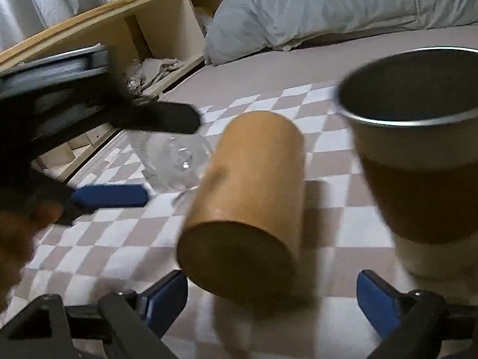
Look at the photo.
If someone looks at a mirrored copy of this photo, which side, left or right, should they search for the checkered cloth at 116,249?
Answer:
right
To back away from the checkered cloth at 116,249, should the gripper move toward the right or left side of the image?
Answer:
right
